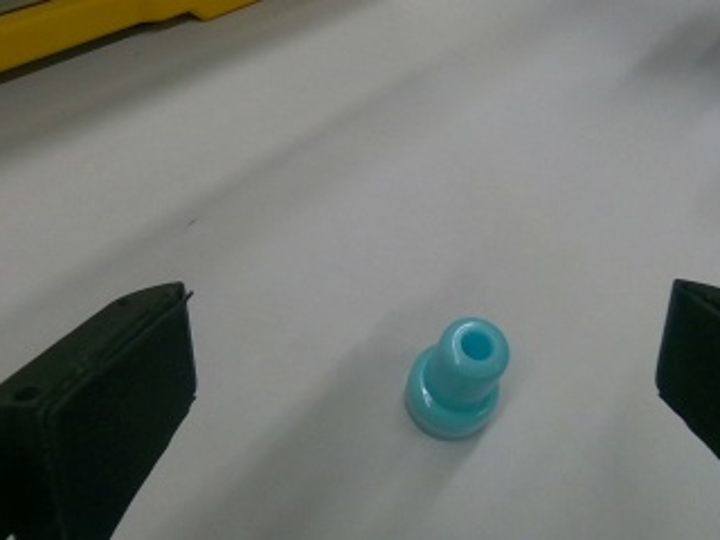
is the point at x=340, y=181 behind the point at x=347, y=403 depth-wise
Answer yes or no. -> yes
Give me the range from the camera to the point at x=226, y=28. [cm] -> about 25.4 cm
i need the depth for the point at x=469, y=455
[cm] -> about 13.8 cm
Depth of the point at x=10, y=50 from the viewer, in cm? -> about 20.1 cm
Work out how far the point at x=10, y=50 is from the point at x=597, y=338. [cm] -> about 25.4 cm
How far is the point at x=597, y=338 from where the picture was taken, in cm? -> about 16.4 cm
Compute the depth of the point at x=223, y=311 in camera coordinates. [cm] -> about 15.9 cm
